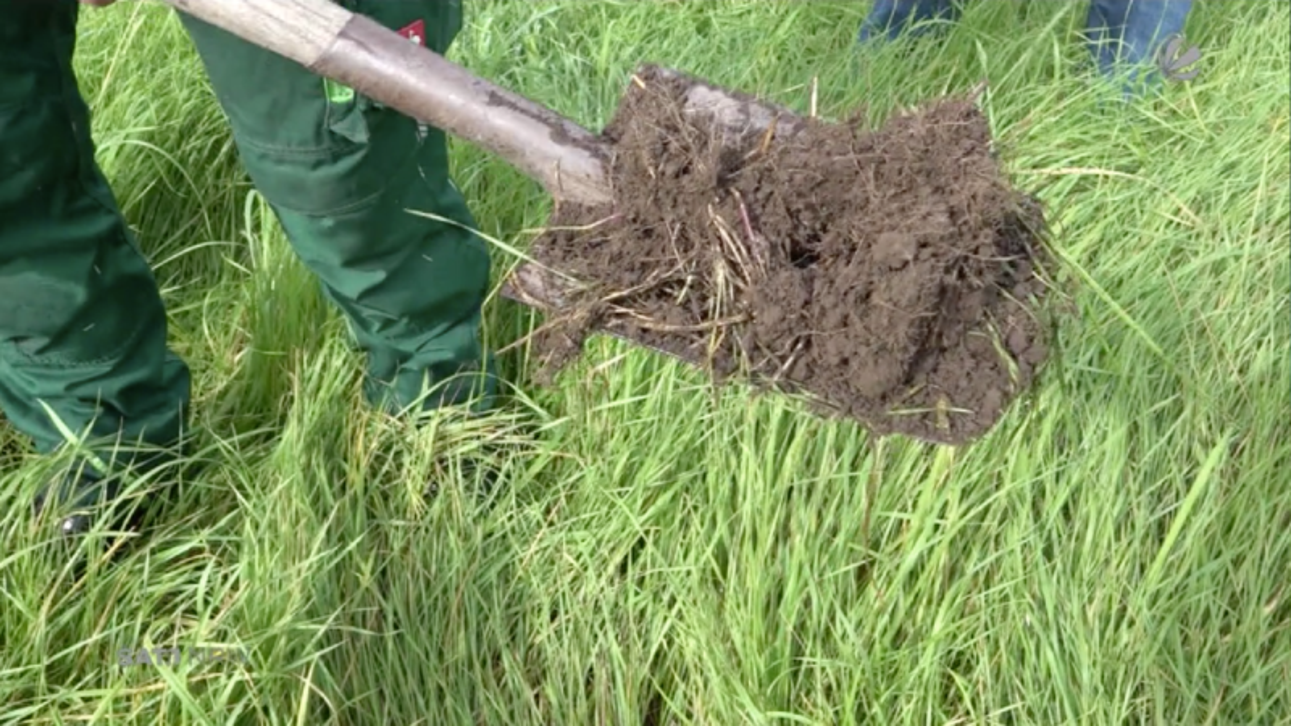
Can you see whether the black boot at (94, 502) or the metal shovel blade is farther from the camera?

black boot

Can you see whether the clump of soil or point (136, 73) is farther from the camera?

point (136, 73)

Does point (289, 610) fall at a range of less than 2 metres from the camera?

Yes

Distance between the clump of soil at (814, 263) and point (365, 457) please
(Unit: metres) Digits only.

0.46

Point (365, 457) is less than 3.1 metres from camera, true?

Yes

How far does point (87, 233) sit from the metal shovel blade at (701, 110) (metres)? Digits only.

0.51

